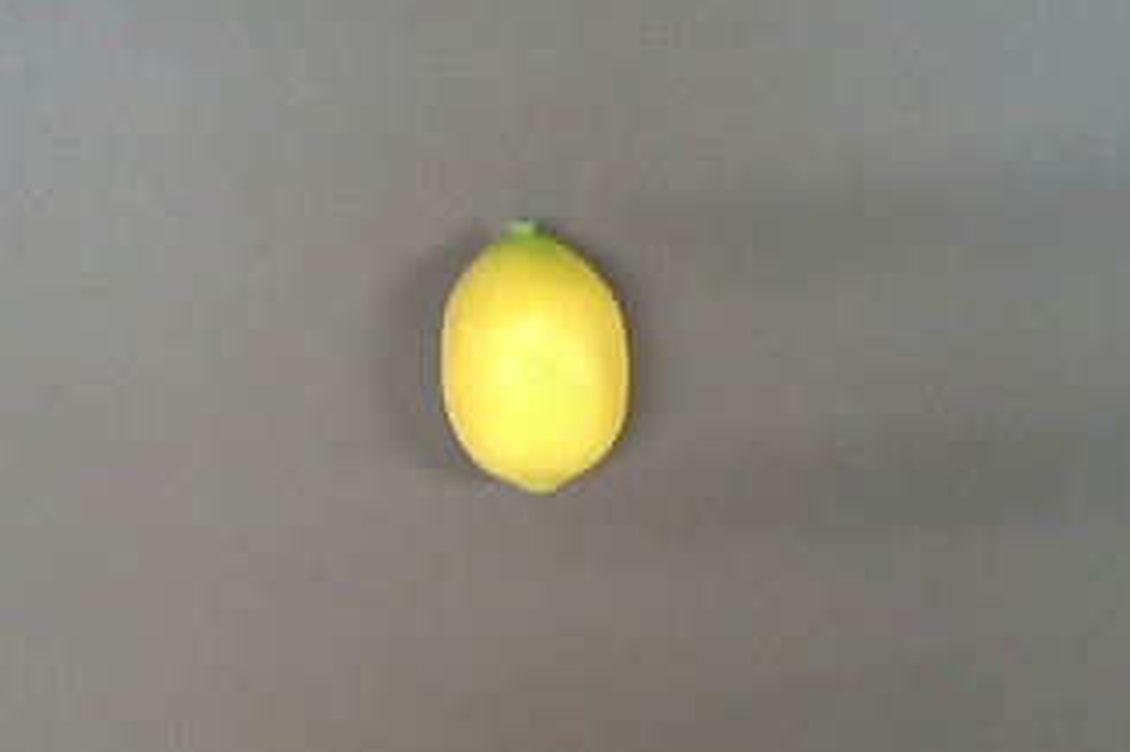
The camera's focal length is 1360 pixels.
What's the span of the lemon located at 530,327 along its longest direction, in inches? 3.7
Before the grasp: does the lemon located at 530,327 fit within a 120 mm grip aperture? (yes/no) yes
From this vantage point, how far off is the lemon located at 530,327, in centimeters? 46.2
